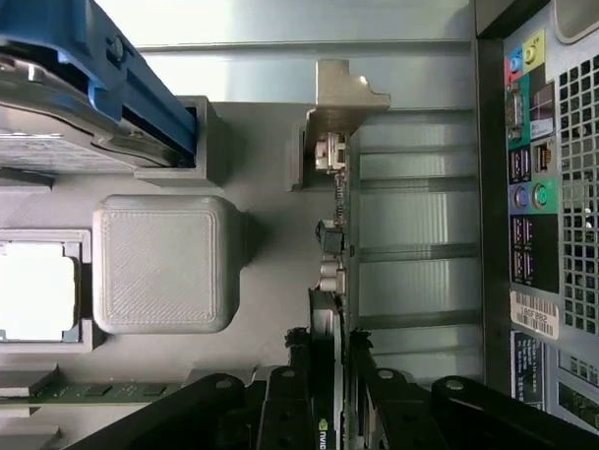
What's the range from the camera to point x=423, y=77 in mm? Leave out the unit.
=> 225
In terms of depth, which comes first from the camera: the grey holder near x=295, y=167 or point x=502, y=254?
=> grey holder near x=295, y=167
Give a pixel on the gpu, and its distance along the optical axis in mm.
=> x=334, y=235, 145 millimeters
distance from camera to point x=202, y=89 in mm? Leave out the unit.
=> 224
